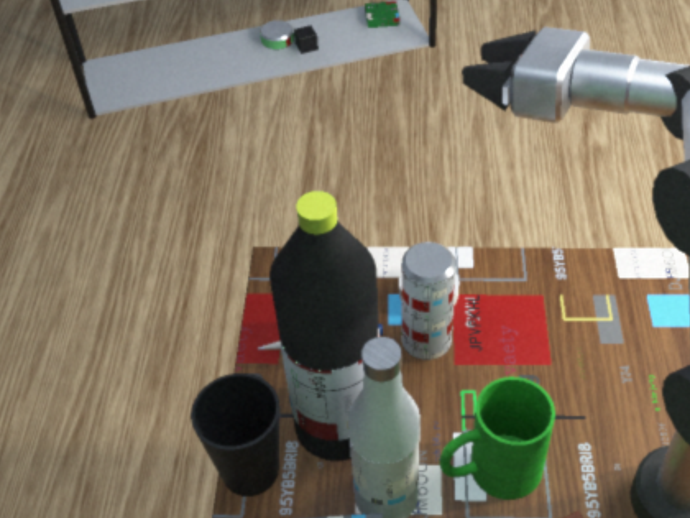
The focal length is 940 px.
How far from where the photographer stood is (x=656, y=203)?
66.8 cm

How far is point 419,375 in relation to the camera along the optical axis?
0.979 metres

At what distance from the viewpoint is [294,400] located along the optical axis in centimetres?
87.0

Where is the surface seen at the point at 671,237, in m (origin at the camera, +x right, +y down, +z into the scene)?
(0.234, -0.015, 0.665)

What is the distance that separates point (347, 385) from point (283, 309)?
0.107 metres

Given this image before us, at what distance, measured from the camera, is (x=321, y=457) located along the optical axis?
3.023ft

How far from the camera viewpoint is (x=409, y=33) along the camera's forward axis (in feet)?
7.894

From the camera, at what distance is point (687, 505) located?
0.821 meters

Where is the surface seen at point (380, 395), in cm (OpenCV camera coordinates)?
(2.8, 10.6, 73.6)

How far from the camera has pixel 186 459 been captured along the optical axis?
5.396ft

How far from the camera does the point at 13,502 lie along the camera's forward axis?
1611 millimetres

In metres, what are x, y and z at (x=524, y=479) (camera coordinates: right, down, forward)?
(0.164, 0.201, 0.856)

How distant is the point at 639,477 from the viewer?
853 millimetres
